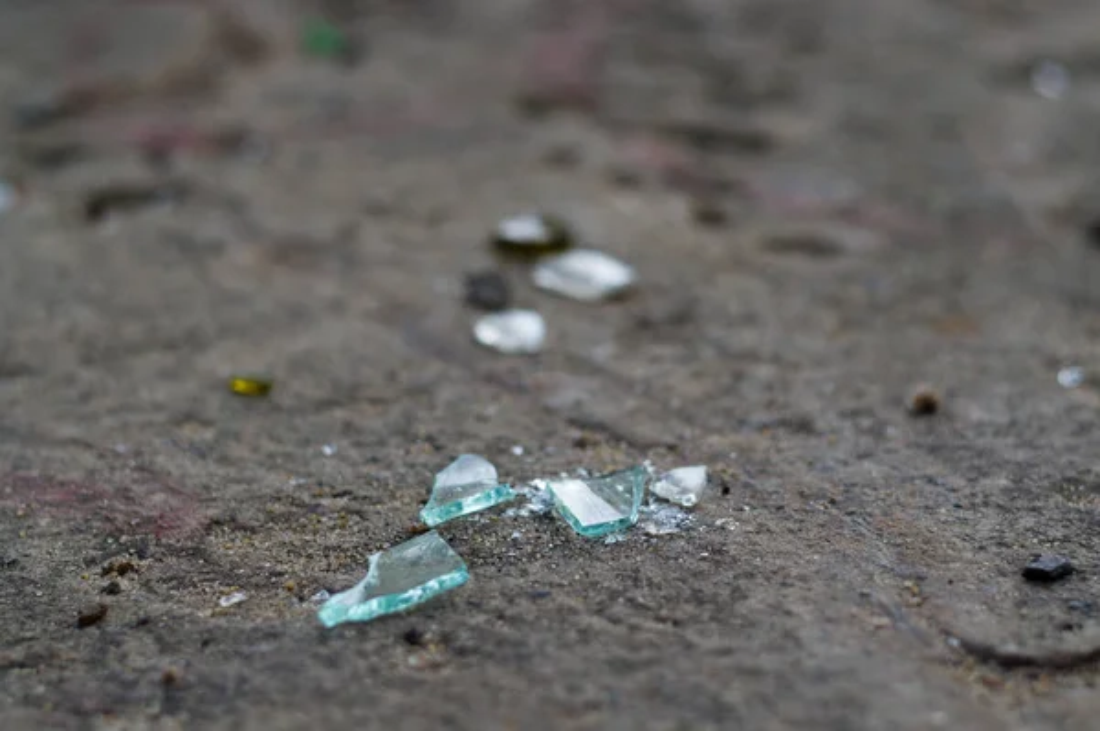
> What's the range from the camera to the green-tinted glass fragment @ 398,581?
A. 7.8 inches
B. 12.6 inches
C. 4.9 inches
B. 12.6 inches
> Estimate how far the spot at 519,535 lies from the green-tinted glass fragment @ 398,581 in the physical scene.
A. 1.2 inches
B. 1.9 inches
A. 1.2 inches
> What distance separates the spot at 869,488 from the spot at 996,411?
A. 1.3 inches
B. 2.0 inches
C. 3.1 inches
B. 2.0 inches
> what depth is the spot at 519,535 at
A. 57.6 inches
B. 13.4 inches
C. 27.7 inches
B. 13.4 inches
